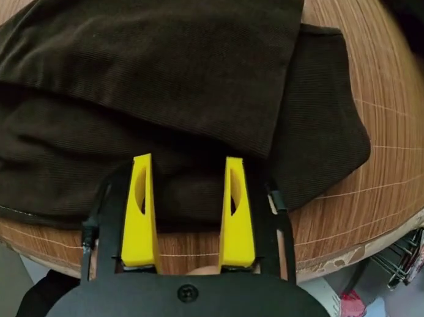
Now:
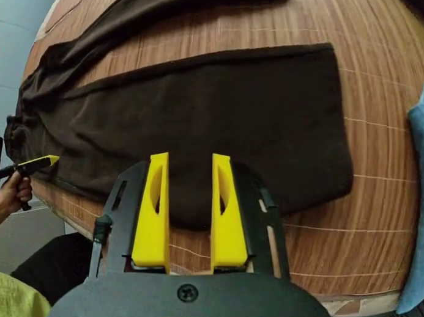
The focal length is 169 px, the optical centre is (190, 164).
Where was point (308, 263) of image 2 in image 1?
[332, 226]
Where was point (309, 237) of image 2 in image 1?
[331, 205]
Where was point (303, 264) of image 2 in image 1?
[329, 228]
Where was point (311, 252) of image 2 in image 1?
[334, 217]
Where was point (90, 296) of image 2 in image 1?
on the gripper
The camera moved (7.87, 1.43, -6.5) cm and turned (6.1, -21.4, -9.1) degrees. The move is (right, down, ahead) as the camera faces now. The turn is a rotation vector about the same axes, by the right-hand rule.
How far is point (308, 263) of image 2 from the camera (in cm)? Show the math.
Same point in image 1: (332, 226)
Lens distortion: too large to triangulate
Depth: about 14.2 cm
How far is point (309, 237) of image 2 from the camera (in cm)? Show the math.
Same point in image 1: (331, 205)
Lens distortion: too large to triangulate
Depth: about 14.5 cm
